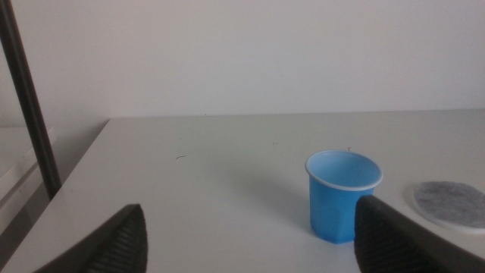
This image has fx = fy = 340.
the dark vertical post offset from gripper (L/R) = 24 cm to the left
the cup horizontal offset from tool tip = 9 cm to the right
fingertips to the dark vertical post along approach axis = 28 cm
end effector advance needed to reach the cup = 17 cm
